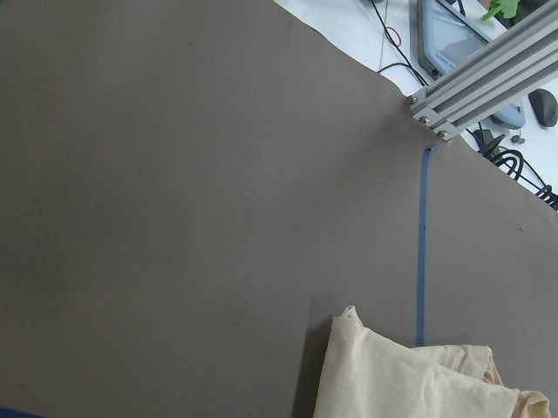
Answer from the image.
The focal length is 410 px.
**Question:** How much distance lies between point [189, 141] and point [209, 91], point to point?
A) 5.4 centimeters B) 1.1 centimeters C) 1.9 centimeters D) 3.2 centimeters
**Answer:** A

**Question:** How much distance lies between point [446, 14] and point [142, 197], point to point?
A) 84.2 centimeters B) 55.7 centimeters
**Answer:** A

**Question:** How much distance lies between point [241, 383] and point [513, 29], point to point?
A) 39.2 centimeters B) 79.1 centimeters
**Answer:** A

**Question:** Range to point [209, 91]?
A) 71.6 centimeters B) 156.6 centimeters C) 342.4 centimeters D) 32.8 centimeters
**Answer:** D

**Question:** How far is point [241, 383] from where the picture was taken?
A) 45.5 centimeters B) 80.0 centimeters C) 25.9 centimeters
**Answer:** C

